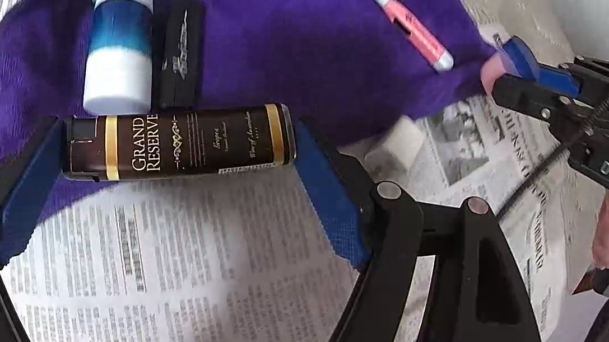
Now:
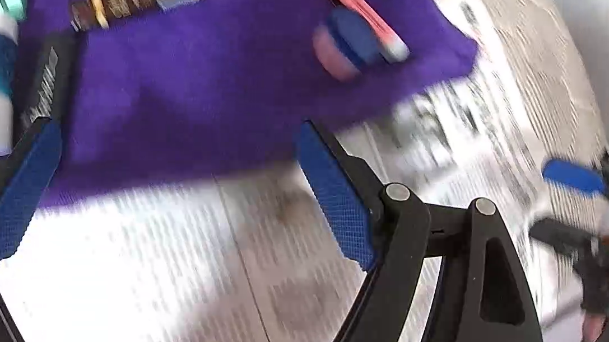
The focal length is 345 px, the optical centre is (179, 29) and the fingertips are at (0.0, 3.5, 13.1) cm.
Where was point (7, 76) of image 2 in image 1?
[149, 42]
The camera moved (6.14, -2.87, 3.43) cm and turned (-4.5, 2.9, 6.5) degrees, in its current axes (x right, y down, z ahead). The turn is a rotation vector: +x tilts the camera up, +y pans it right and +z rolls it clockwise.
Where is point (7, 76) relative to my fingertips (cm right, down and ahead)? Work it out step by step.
In image 1: (149, 42)
Lens distortion: too large to triangulate
Depth by eye ≈ 15.9 cm
Right of the camera ≈ -8.8 cm
Down from the camera ≈ 2.4 cm
From the fingertips = (right, down, depth) − fingertips = (-8.8, 2.4, 15.9) − (0.0, 3.5, 13.1) = (-8.8, -1.1, 2.8) cm
Would the fingertips close on that exact spot? no
